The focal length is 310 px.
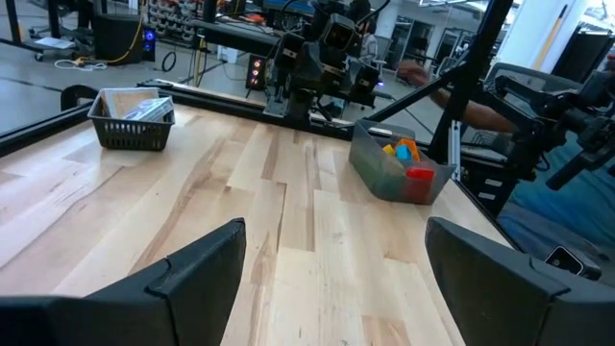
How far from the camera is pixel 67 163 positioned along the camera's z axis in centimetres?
40.8

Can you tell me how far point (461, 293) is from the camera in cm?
8.6

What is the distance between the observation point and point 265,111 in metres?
0.749

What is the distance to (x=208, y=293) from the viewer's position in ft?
0.248

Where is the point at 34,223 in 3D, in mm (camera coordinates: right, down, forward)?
(-274, 47, 306)

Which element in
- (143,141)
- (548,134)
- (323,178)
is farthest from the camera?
(548,134)

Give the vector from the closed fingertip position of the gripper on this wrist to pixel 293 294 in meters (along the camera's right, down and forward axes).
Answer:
(-0.026, 0.096, 0.192)

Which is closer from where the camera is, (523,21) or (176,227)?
(176,227)

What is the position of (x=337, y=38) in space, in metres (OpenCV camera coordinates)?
(0.049, -0.244, 0.553)

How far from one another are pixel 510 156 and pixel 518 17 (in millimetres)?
4023

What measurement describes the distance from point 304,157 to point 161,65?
14.969 ft

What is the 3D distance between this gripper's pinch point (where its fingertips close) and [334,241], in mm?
292

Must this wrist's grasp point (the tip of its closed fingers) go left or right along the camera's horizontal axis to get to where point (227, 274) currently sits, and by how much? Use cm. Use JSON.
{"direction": "left", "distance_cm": 3.4}

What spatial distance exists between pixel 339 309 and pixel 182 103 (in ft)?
2.006

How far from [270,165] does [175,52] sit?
5.273m

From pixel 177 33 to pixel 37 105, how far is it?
2.957 m

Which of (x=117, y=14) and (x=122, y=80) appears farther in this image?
(x=117, y=14)

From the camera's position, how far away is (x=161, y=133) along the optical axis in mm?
471

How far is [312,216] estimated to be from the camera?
0.432m

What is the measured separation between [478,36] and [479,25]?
2.7 cm

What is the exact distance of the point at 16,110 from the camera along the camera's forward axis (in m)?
2.343

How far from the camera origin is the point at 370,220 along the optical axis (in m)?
0.459

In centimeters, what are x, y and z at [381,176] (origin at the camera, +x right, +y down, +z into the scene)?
(11.8, 0.1, 51.6)

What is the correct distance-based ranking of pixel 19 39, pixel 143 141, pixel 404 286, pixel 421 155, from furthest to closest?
pixel 19 39
pixel 421 155
pixel 143 141
pixel 404 286

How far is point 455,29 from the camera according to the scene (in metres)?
4.304

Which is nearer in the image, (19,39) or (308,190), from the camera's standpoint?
(308,190)

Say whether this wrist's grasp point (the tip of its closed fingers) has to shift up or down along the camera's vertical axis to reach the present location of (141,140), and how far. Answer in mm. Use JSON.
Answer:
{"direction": "up", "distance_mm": 72}
